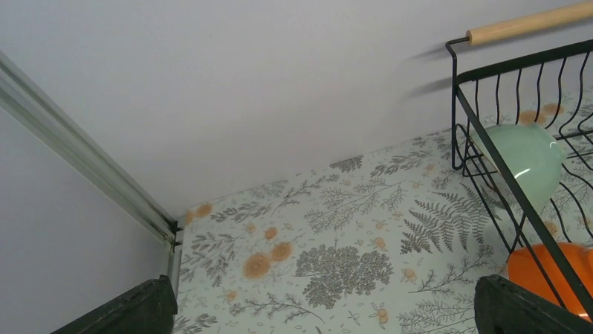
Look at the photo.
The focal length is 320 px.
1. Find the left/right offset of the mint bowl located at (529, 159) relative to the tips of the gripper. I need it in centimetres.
right: 22.6
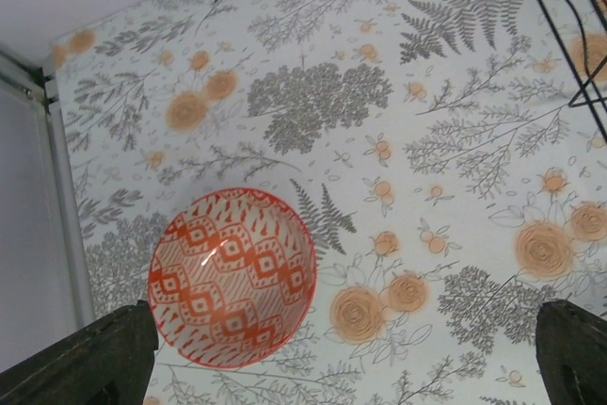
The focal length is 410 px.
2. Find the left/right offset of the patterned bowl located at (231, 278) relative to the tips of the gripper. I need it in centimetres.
left: 8.6
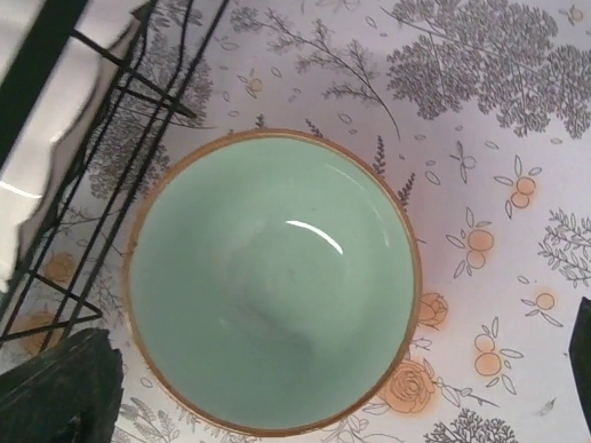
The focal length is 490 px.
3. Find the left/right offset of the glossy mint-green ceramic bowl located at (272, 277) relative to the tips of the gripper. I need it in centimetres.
left: 3.5
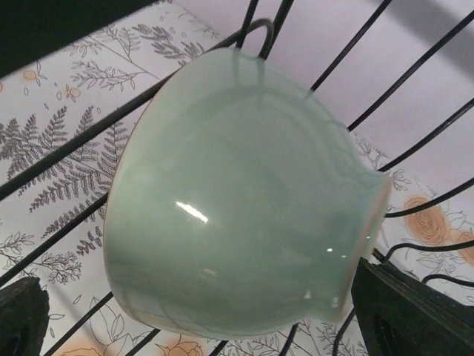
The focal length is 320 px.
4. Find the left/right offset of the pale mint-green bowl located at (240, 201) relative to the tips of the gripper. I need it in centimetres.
right: 1.1
